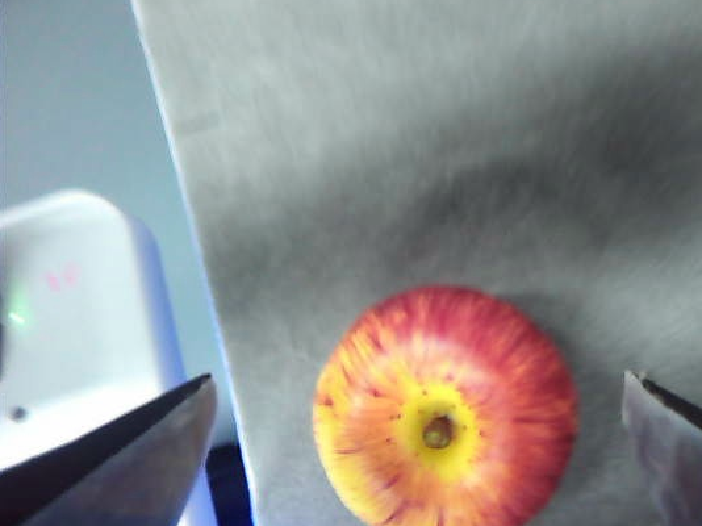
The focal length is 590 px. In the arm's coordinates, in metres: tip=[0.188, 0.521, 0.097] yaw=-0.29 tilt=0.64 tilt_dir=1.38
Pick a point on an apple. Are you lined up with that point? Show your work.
Apple: pixel (446, 418)
Where the gripper would land if lowered vertically: (433, 395)
Gap right in the image ≈ 0.003 m
Gap up in the image ≈ -0.006 m
Image right, in the arm's axes = (cos(yaw), sin(yaw)) = (cos(-0.29), sin(-0.29)) = (0.958, -0.286)
Image up, in the arm's axes = (-sin(yaw), cos(yaw)) = (0.286, 0.958)
Move = gap right * image right + gap up * image up = 0.003 * (0.958, -0.286) + (-0.006) * (0.286, 0.958) = (0.001, -0.007) m
Target = tip + move = (0.188, 0.521) + (0.001, -0.007) = (0.189, 0.514) m
Length of the move = sqrt(0.001^2 + (-0.007)^2) = 0.007 m
Lined up (within 0.02 m)? 0.007 < 0.02, so yes
